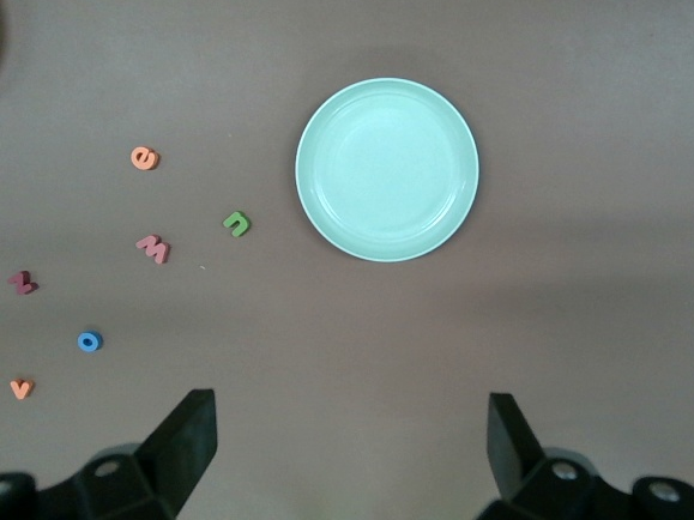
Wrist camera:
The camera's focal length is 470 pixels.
Input: find the forward offset of the blue plate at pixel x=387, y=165 from the fingertips along the approach axis
(in m) Roughly is fine. Reply in plain English.
Output: That'd be 0.37 m.
Input: What horizontal-and-vertical displacement aligns the gripper with the blue plate? (in m) Roughly is fine. Reply in plain English.
Output: Move the gripper 0.02 m to the right and 0.09 m up.
